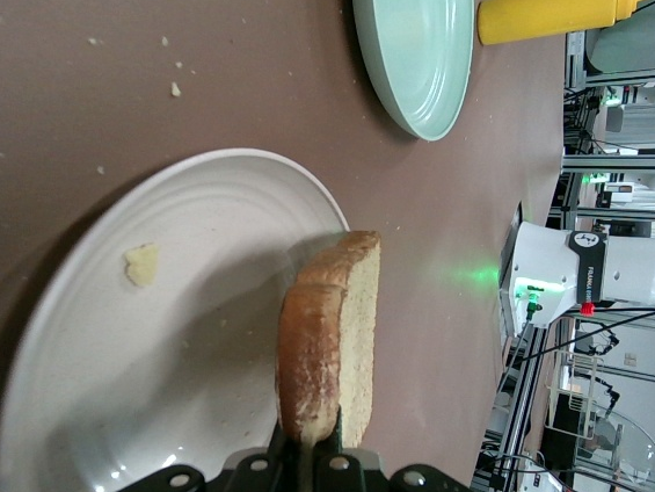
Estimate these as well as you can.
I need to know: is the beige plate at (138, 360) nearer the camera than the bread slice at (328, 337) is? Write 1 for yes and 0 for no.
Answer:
0
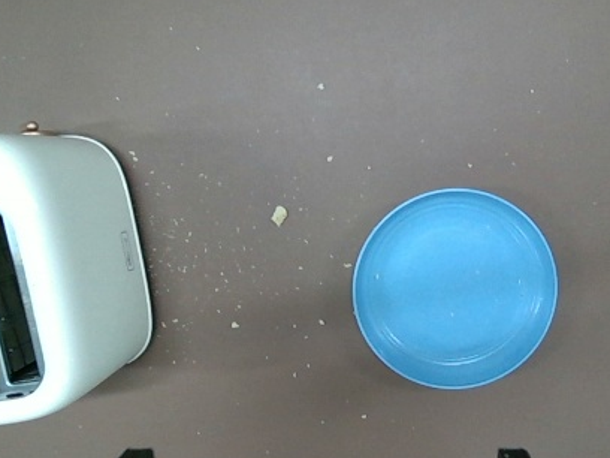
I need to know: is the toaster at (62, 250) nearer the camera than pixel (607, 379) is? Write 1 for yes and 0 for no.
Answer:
1
